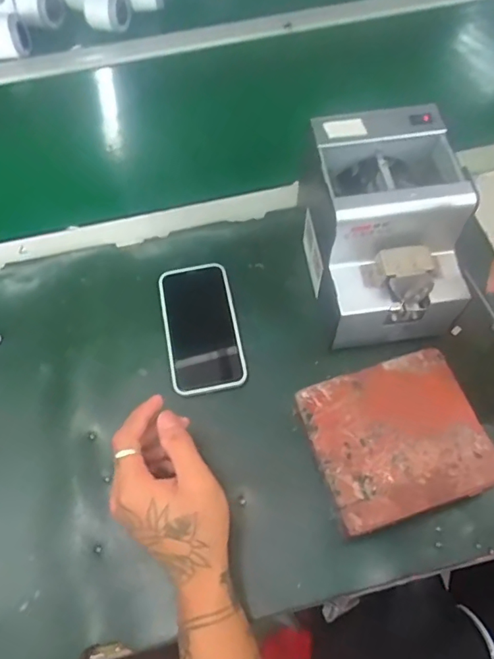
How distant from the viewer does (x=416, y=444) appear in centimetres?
43.5

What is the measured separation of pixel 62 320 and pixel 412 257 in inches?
14.31

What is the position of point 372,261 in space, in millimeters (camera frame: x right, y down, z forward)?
(116, -63, 468)

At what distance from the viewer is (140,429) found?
404mm

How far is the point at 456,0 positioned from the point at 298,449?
830mm

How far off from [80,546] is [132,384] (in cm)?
15.4

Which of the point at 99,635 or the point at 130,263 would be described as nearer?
the point at 99,635

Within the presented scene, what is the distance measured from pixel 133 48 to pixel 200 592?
0.762m

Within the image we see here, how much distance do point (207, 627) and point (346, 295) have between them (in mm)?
289

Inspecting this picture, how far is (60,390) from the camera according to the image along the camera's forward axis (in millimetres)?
511

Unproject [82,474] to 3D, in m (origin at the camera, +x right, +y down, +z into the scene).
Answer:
(-0.153, 0.135, 0.471)

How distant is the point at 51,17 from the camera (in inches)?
30.79

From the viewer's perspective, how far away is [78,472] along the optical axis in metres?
0.471

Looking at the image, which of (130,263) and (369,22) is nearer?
(130,263)

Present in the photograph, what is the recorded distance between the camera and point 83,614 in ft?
1.383

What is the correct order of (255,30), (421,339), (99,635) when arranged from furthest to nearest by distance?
(255,30) > (421,339) > (99,635)

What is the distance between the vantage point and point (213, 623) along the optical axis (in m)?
0.372

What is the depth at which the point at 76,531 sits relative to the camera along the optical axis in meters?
0.449

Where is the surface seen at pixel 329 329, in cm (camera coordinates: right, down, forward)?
(8.7, 0.0, 53.6)

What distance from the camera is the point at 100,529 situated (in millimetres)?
449

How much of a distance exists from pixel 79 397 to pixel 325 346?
0.257m

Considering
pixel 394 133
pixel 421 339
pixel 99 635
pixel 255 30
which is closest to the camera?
pixel 99 635

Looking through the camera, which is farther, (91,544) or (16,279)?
(16,279)
